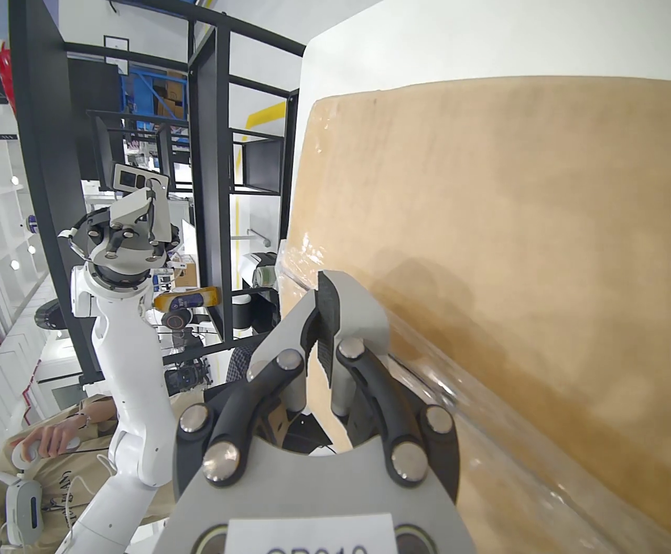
Question: Distance of the spot at pixel [283, 360] from camera < 40 mm? (Y/N)
Answer: N

Question: camera to the spot at pixel [82, 241] distance pls
Answer: Approx. 275 mm

Question: how far between the spot at pixel [372, 464] and the spot at pixel [82, 241]
Answer: Approx. 368 mm

Question: camera to the spot at pixel [422, 43] distance pls
Answer: Approx. 262 mm

